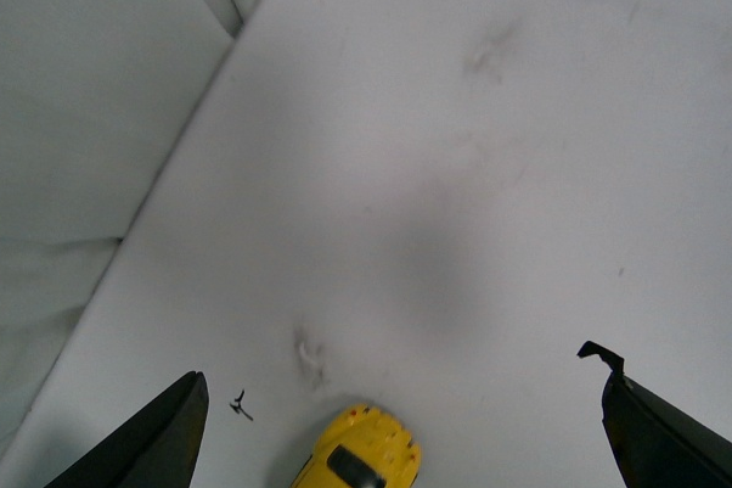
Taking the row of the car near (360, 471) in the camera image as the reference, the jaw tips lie above it.
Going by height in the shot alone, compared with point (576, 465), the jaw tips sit higher.
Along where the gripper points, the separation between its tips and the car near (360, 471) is 2.2 in.
